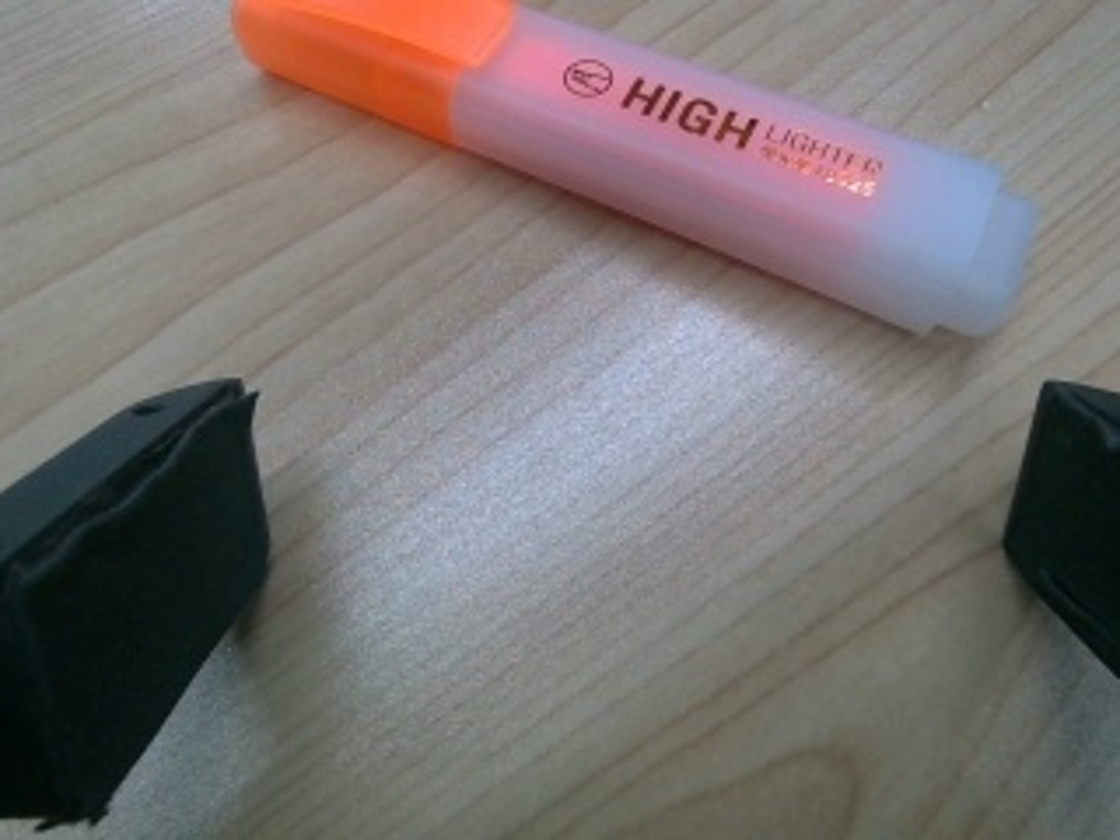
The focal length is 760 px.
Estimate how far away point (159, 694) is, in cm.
6.7
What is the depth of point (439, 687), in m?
0.09
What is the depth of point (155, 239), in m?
0.11
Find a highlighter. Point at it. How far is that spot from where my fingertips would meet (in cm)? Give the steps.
Where the fingertips would meet: at (657, 463), depth ≈ 11.2 cm
Highlighter: at (635, 159), depth ≈ 10.4 cm
Forward = object depth − fingertip depth = 10.4 − 11.2 = -0.8 cm
Right of the fingertips ≈ -0.4 cm
Down from the fingertips ≈ -4.2 cm
Distance = √(forward² + right² + down²) = √((-0.8)² + (-0.4)² + (-4.2)²) = 4.3 cm
